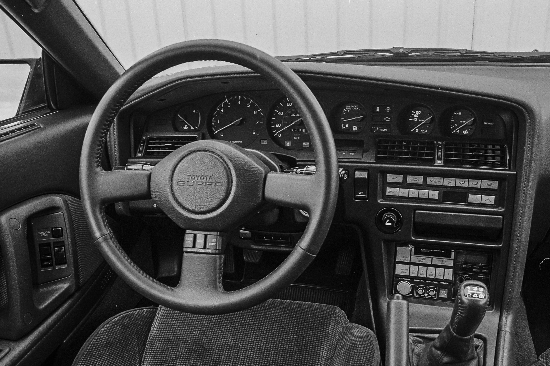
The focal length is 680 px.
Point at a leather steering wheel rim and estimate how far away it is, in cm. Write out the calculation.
Location: (235, 184)
Edge pixels: (127, 282), (298, 78)
Apparent size = √((298 − 127)² + (282 − 78)²) = 266 px
True size ≈ 35.8 cm
Depth = focal length × true size ÷ apparent size = 680 × 35.8 ÷ 266 = 91.5 cm
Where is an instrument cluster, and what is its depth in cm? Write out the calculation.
Location: (339, 112)
Edge pixels: (149, 119), (501, 119)
Apparent size = 501 − 149 = 352 px
True size ≈ 62.9 cm
Depth = focal length × true size ÷ apparent size = 680 × 62.9 ÷ 352 = 121.5 cm
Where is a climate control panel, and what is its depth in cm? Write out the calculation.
Location: (442, 189)
Edge pixels: (384, 185), (499, 193)
Apparent size = √((499 − 384)² + (193 − 185)²) = 115 px
True size ≈ 19.7 cm
Depth = focal length × true size ÷ apparent size = 680 × 19.7 ÷ 115 = 116.5 cm
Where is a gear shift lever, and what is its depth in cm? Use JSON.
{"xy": [454, 346], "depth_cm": 103.2}
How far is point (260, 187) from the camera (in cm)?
93.2
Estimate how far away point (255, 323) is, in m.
1.126
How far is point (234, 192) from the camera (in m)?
0.919
